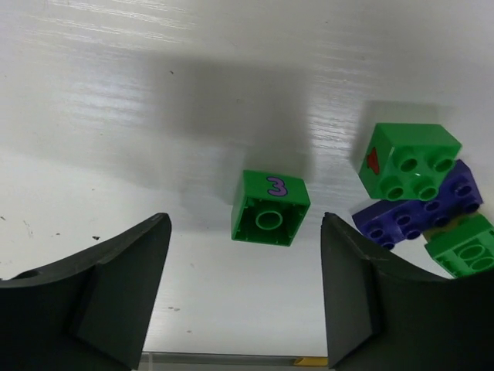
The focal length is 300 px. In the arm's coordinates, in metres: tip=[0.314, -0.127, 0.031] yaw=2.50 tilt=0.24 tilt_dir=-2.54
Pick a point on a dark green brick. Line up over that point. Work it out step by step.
Dark green brick: pixel (272, 204)
Going straight down, the gripper lands at: (234, 221)
Offset right in the picture ≈ 0.018 m
Offset up in the picture ≈ 0.010 m
Picture right, in the arm's axes = (cos(yaw), sin(yaw)) = (cos(2.50), sin(2.50)) = (-0.801, 0.598)
Picture up, in the arm's axes = (-sin(yaw), cos(yaw)) = (-0.598, -0.801)
Move = offset right × picture right + offset up × picture up = 0.018 × (-0.801, 0.598) + 0.010 × (-0.598, -0.801) = (-0.020, 0.003) m
Goal = tip + move = (0.314, -0.127) + (-0.020, 0.003) = (0.294, -0.124) m
Distance to move = √((-0.020)² + 0.003²) = 0.02022 m
Lined up already (within 0.02 m)? 0.02022 ≥ 0.02, so no
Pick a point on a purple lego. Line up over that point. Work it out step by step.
Purple lego: pixel (388, 222)
Going straight down, the gripper lands at: (234, 221)
Offset right in the picture ≈ 0.087 m
Offset up in the picture ≈ -0.014 m
Picture right, in the arm's axes = (cos(yaw), sin(yaw)) = (cos(2.50), sin(2.50)) = (-0.801, 0.598)
Picture up, in the arm's axes = (-sin(yaw), cos(yaw)) = (-0.598, -0.801)
Move = offset right × picture right + offset up × picture up = 0.087 × (-0.801, 0.598) + (-0.014) × (-0.598, -0.801) = (-0.061, 0.063) m
Goal = tip + move = (0.314, -0.127) + (-0.061, 0.063) = (0.253, -0.064) m
Distance to move = √((-0.061)² + 0.063²) = 0.088 m
Lined up already (within 0.02 m)? 0.088 ≥ 0.02, so no
